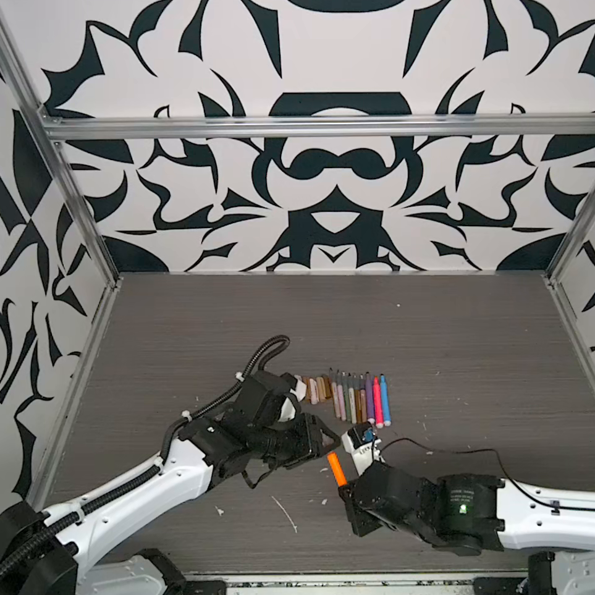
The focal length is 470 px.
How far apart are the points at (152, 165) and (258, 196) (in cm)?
24.0
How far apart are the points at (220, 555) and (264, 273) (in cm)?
70.8
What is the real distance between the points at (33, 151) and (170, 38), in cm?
37.5
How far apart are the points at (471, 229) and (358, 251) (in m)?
0.286
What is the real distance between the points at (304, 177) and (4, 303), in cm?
65.3
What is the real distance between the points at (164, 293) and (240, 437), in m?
0.719
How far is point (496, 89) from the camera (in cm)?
91.9
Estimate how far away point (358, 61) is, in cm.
87.5
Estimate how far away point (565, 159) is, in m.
1.024
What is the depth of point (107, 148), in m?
1.002
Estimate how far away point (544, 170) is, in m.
1.057
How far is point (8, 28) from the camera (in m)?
0.826
